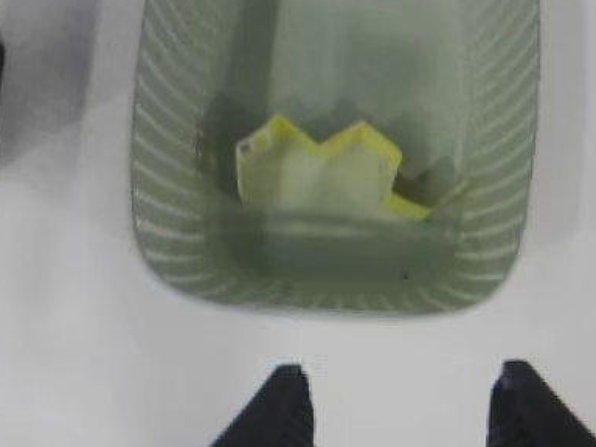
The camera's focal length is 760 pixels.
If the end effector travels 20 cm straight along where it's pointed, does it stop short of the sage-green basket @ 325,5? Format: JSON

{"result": true}

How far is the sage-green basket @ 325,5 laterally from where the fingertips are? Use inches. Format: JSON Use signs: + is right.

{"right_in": -1.2}

